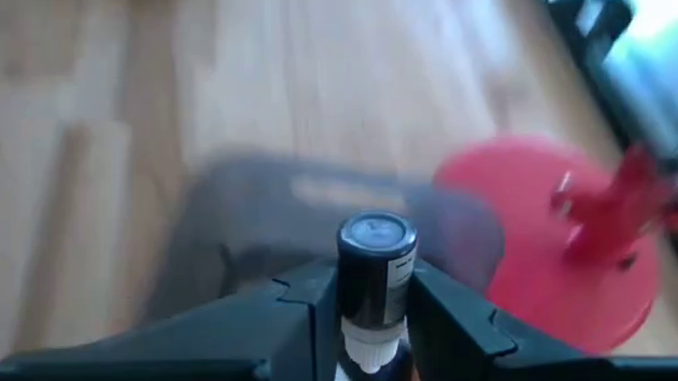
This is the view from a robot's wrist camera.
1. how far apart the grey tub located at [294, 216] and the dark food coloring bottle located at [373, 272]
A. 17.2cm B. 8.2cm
A
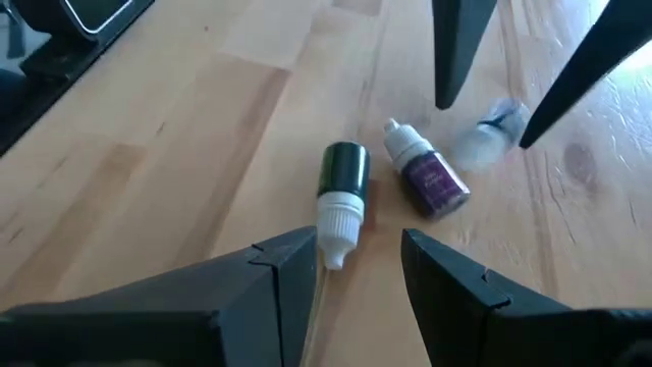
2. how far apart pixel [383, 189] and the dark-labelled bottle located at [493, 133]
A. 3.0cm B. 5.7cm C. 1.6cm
B
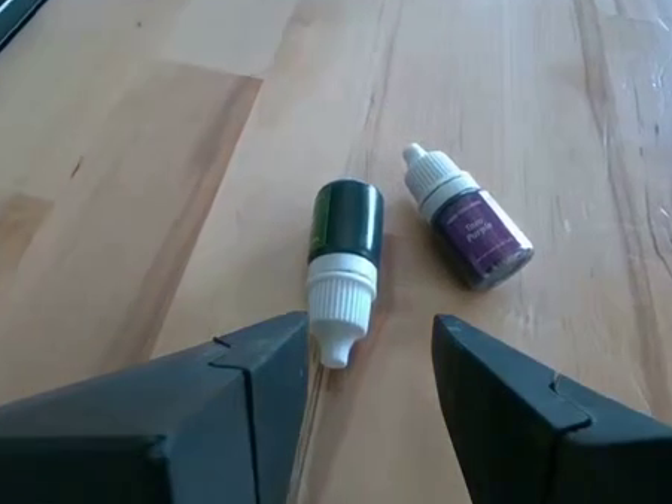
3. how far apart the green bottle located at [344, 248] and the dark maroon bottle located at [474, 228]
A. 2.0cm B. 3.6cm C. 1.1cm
B
